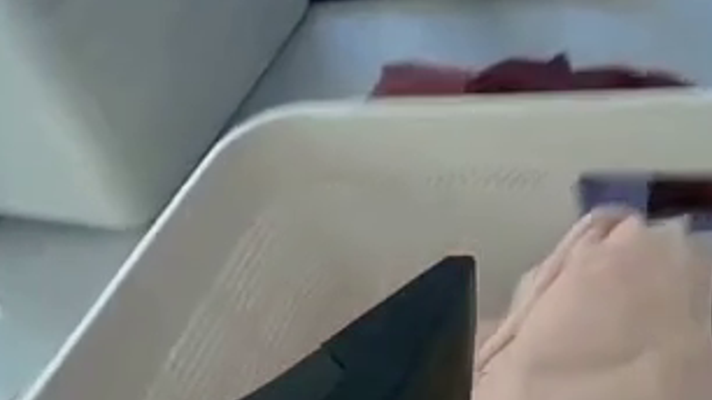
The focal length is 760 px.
[request] does the point at 701,263 exceed 33 cm in distance from the camera
[reply] nope
[request] Which is farther out, the point at 45,322 or the point at 326,333? Answer in a sentence.
[reply] From the camera's viewpoint, the farther of the point at 45,322 and the point at 326,333 is the point at 45,322.
[request] Out of the point at 540,33 and the point at 617,356, which is closer in? Answer in a sentence.
[reply] Weighing the point at 540,33 against the point at 617,356 for camera distance, the nearer is the point at 617,356.
[request] If you measured straight from the point at 540,33 to the point at 527,36 with a ruler, what would you get? Answer in a sentence.
[reply] A string stretched from the point at 540,33 to the point at 527,36 would measure 1.2 cm.
[request] camera to the point at 180,319 distance pls
Answer in a sentence.
[reply] The point at 180,319 lies at roughly 23.0 cm from the camera.
